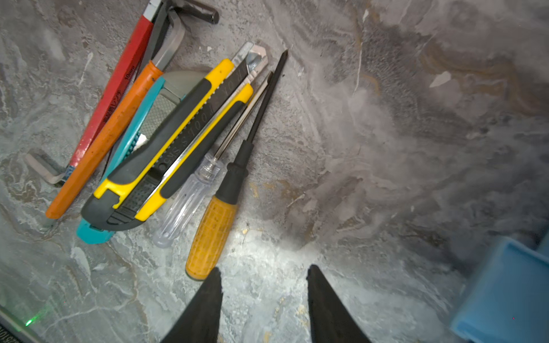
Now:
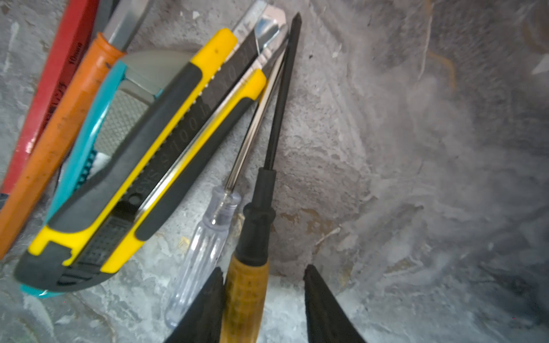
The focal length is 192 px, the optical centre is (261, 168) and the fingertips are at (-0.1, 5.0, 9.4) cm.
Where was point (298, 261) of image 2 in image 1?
[274, 219]
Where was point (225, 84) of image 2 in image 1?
[226, 92]
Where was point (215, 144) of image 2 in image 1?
[218, 132]
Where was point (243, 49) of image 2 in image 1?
[238, 71]
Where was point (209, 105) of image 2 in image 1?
[215, 105]
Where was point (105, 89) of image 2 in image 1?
[150, 94]
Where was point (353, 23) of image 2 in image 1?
[311, 54]
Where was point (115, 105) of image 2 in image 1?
[156, 103]
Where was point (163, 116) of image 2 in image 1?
[185, 111]
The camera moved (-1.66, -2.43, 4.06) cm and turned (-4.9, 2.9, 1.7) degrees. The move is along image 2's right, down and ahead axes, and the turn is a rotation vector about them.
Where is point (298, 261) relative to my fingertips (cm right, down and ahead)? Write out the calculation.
In image 1: (274, 219)
Lens distortion: small
Without the rotation = (274, 219) rotated by (4.9, -2.9, -1.7) degrees = (265, 201)
Parallax in y = 201 - 261 = -60 px
Pixels from centre = 201 - 168 = 33 px
Depth = (focal length * move down - pixels from centre * move ahead) / parallax = (192 * (-2.43) - 33 * 4.06) / (-60) = (-466.56 - 133.98) / (-60) = -600.54 / (-60) = 10.0 cm
Right of the camera ~ 1.9 cm
Down from the camera ~ 4.6 cm
From the fingertips = (right, down, depth) - fingertips = (1.9, 4.6, 10.0) - (-0.1, 5.0, 9.4) = (2.0, -0.4, 0.6) cm
Between the fingers? maybe
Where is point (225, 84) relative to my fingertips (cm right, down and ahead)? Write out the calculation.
In image 1: (226, 92)
Lens distortion: small
Without the rotation = (226, 92) rotated by (4.9, -2.9, -1.7) degrees = (212, 73)
Parallax in x = 212 - 225 = -13 px
Pixels from centre = 212 - 261 = -49 px
Depth = (focal length * move right - pixels from centre * move ahead) / parallax = (192 * (-1.66) - (-49) * 4.06) / (-13) = (-318.72 - (-198.94)) / (-13) = -119.78 / (-13) = 9.2 cm
Right of the camera ~ -1.7 cm
Down from the camera ~ -3.8 cm
From the fingertips = (right, down, depth) - fingertips = (-1.7, -3.8, 9.2) - (-0.1, 5.0, 9.4) = (-1.6, -8.8, -0.2) cm
Between the fingers? no
